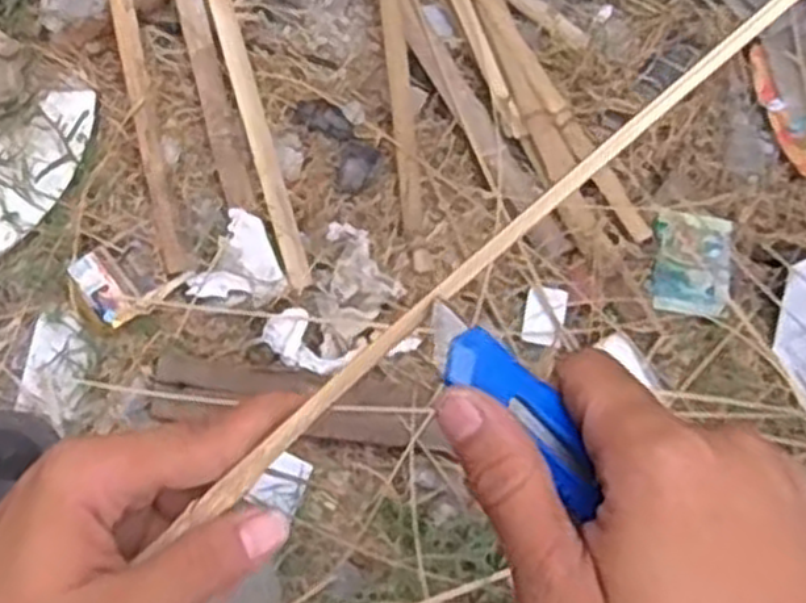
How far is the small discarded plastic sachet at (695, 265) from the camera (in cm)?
87.4
